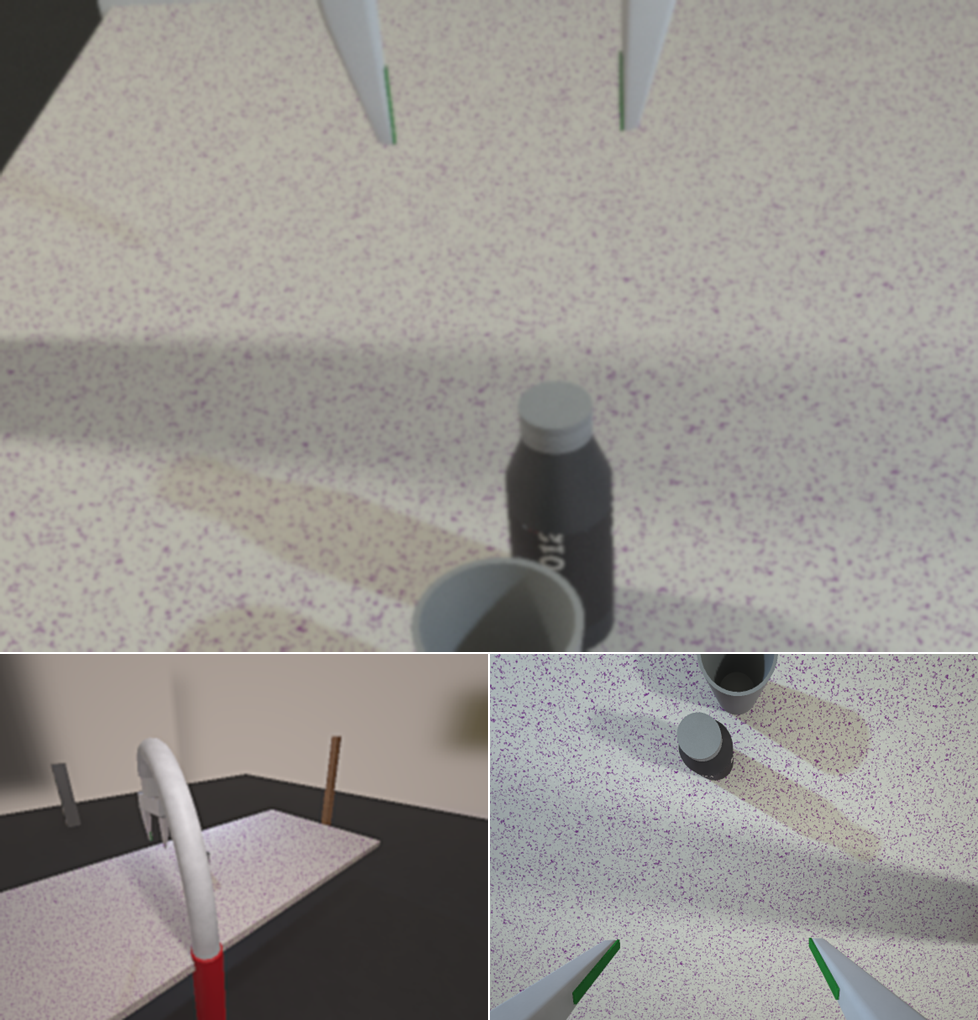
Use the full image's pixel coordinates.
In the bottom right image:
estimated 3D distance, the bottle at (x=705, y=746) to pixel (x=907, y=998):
44cm
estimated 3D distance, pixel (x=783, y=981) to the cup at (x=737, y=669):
40cm
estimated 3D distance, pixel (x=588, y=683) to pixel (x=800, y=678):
24cm
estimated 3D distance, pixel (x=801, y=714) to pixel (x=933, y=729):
16cm
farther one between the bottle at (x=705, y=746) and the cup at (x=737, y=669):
the cup
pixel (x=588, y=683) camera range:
28cm
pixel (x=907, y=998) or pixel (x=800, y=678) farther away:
pixel (x=907, y=998)
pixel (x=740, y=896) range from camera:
32cm
